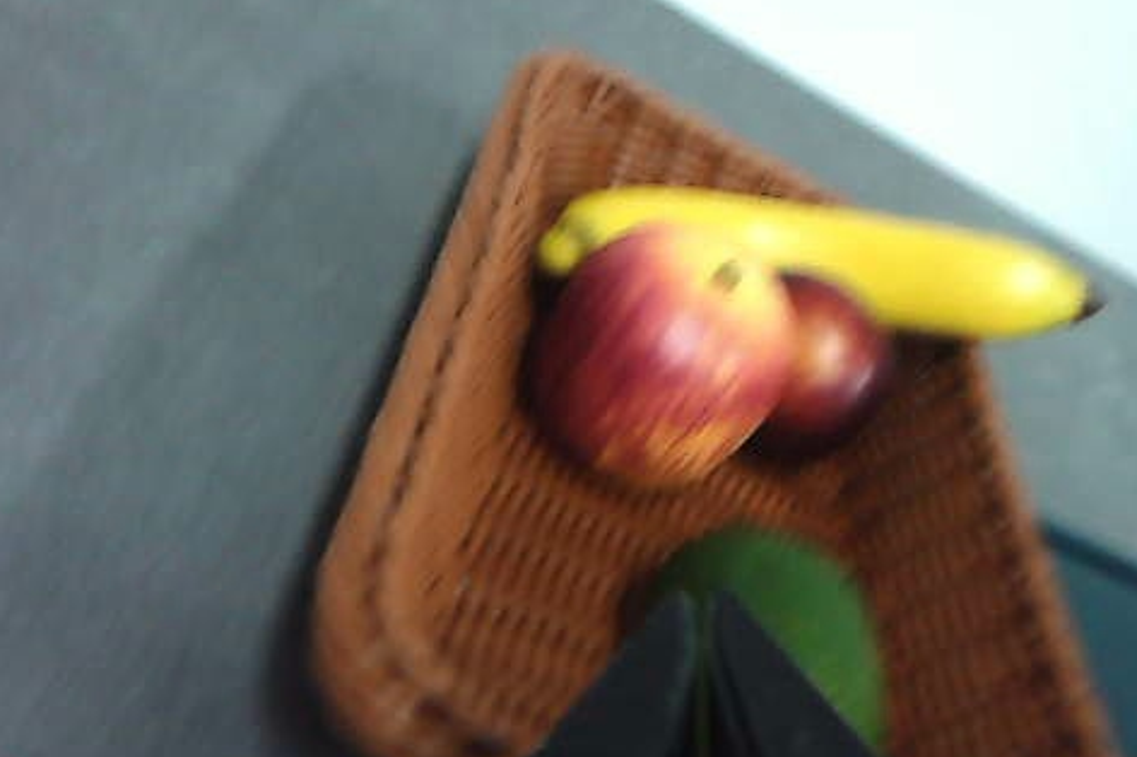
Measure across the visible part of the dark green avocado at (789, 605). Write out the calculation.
True size: about 5.4 cm
Opposite edges: (701, 540), (885, 676)
Apparent size = sqrt((885 - 701)^2 + (676 - 540)^2) = 229 px
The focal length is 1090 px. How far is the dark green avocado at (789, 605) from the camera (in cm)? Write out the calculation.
Distance = focal length * true size / apparent size = 1090 * 5.4 / 229 = 25.7 cm
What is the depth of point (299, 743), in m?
0.226
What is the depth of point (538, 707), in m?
0.258
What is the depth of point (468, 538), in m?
0.281
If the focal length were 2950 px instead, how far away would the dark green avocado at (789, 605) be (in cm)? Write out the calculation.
Distance = focal length * true size / apparent size = 2950 * 5.4 / 229 = 69.6 cm
